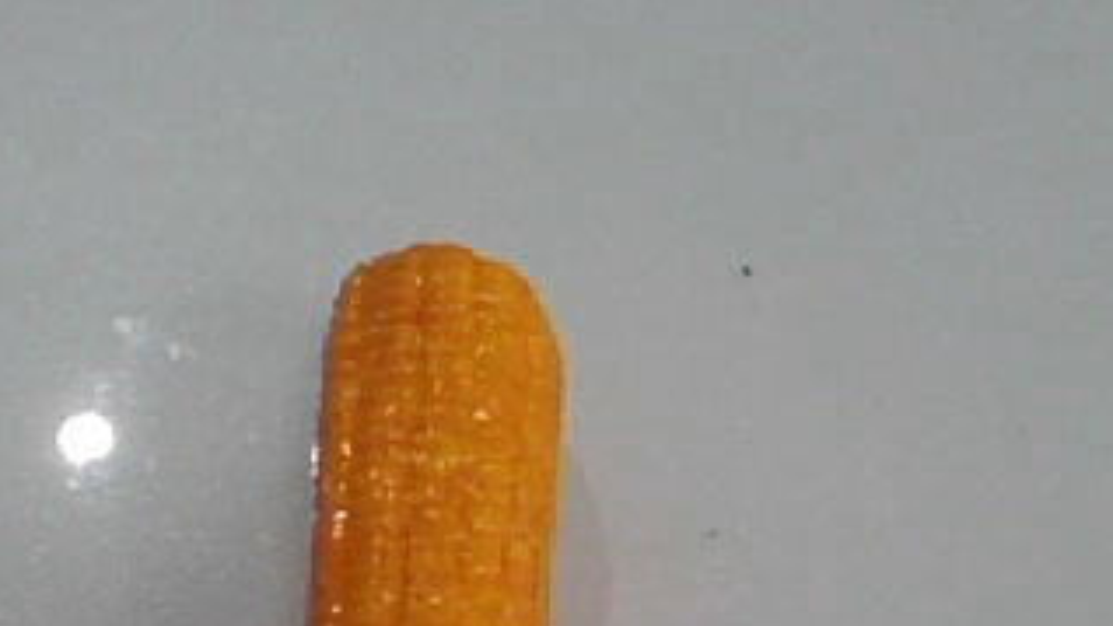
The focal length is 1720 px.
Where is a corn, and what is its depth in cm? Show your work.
Location: (442, 372)
Edge pixels: (314, 601), (548, 615)
Size in the image = √((548 - 314)² + (615 - 601)²) = 234 px
True size ≈ 4.1 cm
Distance = focal length · true size / size in the image = 1720 · 4.1 / 234 = 30.1 cm
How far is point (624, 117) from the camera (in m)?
0.391
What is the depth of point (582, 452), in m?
0.350
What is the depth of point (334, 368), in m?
0.320
